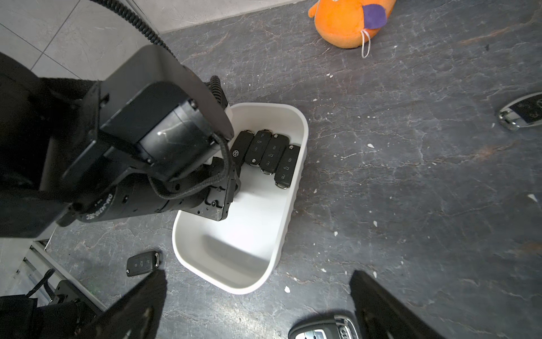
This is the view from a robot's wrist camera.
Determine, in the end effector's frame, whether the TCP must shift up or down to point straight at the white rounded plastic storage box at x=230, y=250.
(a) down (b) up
(a)
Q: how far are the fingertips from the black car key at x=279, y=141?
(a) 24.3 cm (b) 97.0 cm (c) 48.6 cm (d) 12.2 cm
(a)
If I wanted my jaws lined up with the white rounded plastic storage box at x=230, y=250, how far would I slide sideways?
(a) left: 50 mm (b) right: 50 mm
(a)
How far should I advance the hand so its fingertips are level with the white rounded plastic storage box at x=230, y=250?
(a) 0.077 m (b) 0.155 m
(b)
